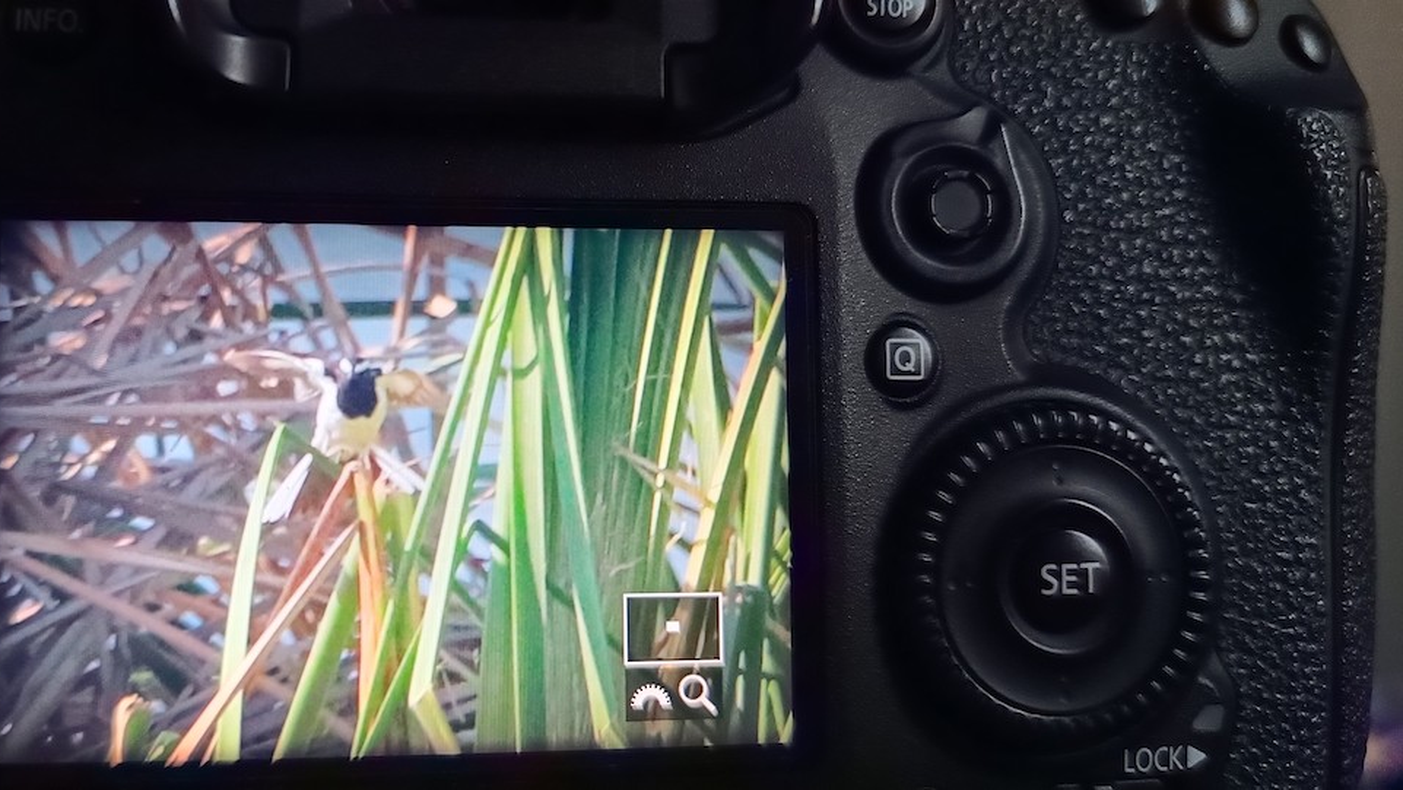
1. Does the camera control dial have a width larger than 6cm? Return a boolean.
false
